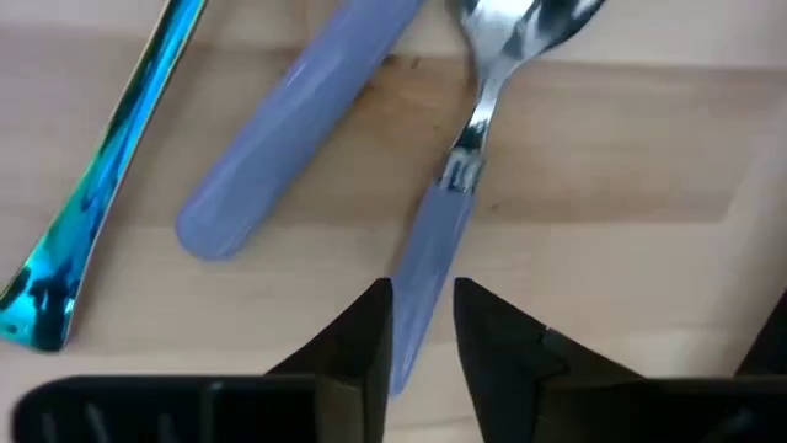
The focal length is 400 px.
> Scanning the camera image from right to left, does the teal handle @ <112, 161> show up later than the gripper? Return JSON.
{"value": "yes"}
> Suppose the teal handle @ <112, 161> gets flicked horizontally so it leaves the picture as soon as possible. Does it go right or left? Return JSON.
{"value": "left"}
